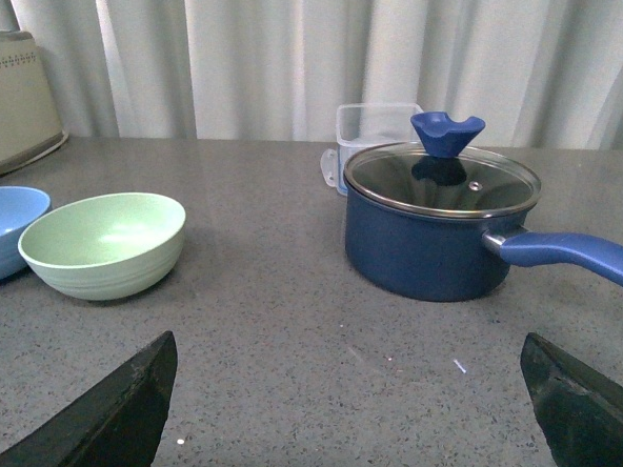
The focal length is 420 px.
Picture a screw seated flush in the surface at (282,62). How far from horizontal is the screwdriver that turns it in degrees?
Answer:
2
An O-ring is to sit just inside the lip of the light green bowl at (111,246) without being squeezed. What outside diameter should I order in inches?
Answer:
5.0
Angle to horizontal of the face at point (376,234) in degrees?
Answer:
86
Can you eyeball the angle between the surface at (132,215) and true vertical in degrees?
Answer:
17
